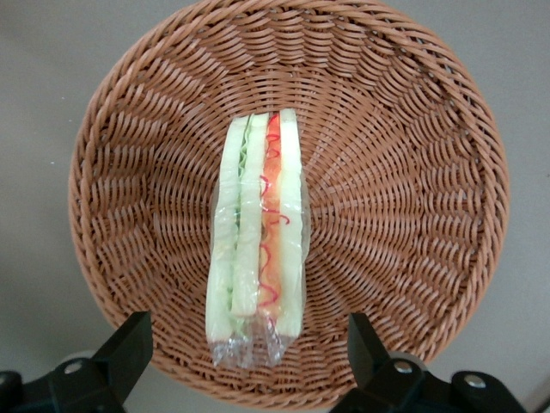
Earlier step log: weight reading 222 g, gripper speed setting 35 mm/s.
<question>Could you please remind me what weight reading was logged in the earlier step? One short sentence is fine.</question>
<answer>The logged weight reading was 222 g.</answer>
<question>Tell me the distance from the viewpoint to the sandwich seen at (258, 232).</question>
<answer>0.181 m</answer>
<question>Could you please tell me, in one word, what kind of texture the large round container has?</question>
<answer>Woven</answer>
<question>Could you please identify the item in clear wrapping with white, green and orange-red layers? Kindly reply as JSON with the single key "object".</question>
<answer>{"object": "sandwich"}</answer>
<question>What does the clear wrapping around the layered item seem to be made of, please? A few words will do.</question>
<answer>Thin transparent plastic</answer>
